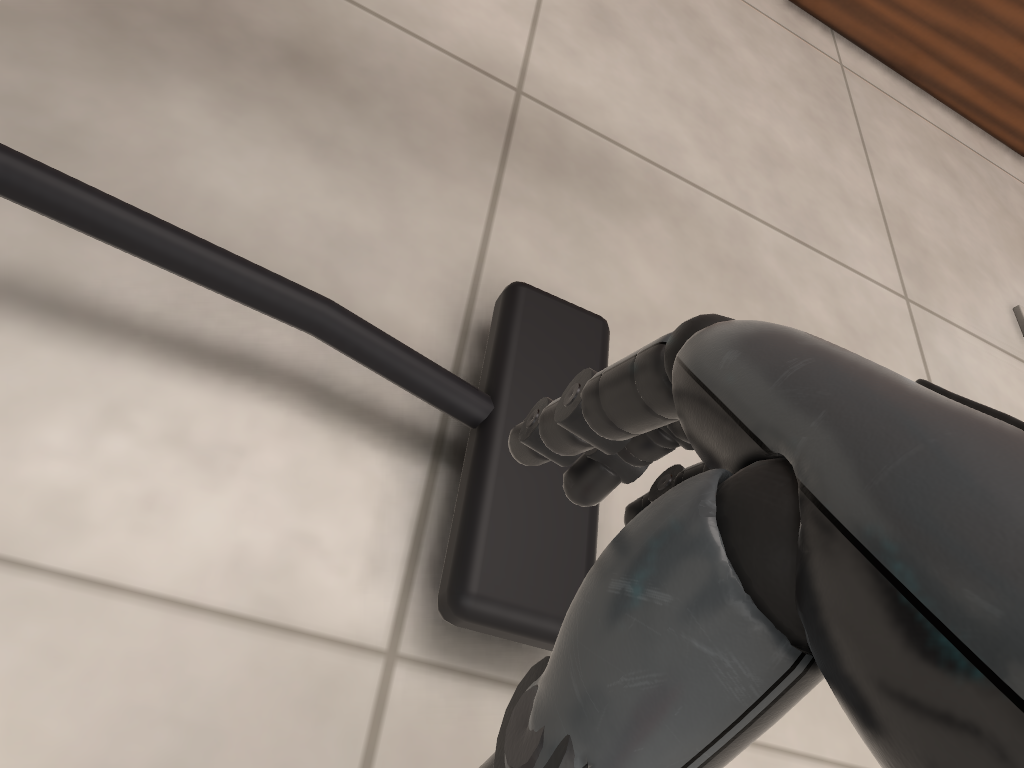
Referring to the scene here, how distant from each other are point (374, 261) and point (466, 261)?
0.230 ft

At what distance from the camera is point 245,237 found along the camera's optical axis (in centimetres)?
40.9

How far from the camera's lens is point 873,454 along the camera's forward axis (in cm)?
7.3

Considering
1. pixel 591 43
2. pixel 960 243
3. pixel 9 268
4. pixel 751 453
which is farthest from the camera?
pixel 960 243

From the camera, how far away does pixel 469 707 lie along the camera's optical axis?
0.335 meters

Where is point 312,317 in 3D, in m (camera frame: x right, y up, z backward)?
(-0.102, 0.034, -0.340)

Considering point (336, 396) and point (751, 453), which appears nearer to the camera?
point (751, 453)

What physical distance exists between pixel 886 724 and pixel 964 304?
933 mm

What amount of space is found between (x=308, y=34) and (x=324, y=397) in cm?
32.2

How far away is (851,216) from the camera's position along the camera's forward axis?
0.799m

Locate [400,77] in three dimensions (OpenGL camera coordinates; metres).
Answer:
(-0.092, 0.253, -0.549)

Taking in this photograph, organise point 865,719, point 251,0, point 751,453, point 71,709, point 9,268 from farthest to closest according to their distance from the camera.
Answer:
point 251,0, point 9,268, point 71,709, point 751,453, point 865,719

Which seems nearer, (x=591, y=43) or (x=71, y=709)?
(x=71, y=709)

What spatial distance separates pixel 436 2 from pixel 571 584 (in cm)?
55.3

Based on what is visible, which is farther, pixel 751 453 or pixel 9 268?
pixel 9 268

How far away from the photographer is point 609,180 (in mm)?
611

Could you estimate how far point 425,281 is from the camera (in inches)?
17.96

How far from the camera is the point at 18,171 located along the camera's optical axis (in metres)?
0.290

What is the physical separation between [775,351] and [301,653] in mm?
285

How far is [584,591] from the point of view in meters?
0.096

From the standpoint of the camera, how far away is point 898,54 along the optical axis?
1.116m

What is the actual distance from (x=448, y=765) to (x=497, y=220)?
369mm

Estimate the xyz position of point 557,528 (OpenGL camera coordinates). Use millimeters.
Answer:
(24, -76, -350)
